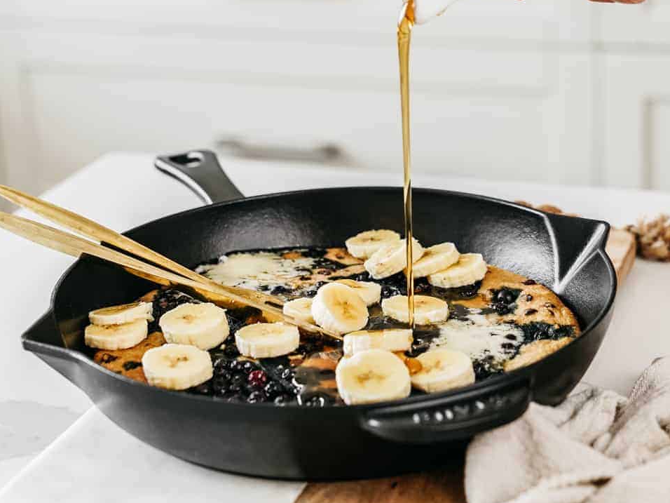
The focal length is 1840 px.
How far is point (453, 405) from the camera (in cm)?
80.4
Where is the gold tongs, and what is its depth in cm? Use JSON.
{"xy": [118, 252], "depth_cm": 98.1}
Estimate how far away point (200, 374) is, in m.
0.89
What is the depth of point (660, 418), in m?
0.87
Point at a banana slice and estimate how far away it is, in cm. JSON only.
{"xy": [372, 377], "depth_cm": 86.5}
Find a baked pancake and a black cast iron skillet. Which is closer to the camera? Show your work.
Baked pancake: pixel (307, 372), depth ~ 90.3 cm
Black cast iron skillet: pixel (332, 425), depth ~ 80.4 cm
Depths: 80.4 < 90.3
Answer: black cast iron skillet
